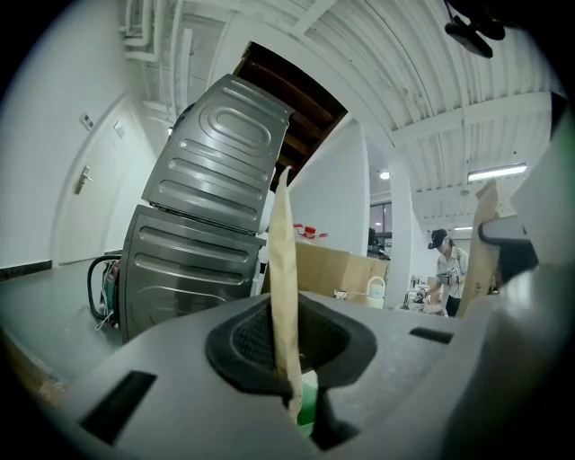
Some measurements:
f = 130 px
### What's the depth to the spot at column 274, row 143, in centimeters?
62 cm

### distance camera the spot at column 300, row 144
Use centimeters.
159 cm

### Checking: how far is the spot at column 207, row 245 from my camera right now, in centimeters?
45 cm

### How far from the camera would you say the spot at column 405, row 178 is, in centimeters?
144 cm

### In this photo, does the spot at column 317, row 146 lie less than 300 cm from the point the shot was taken from? True or false?
true

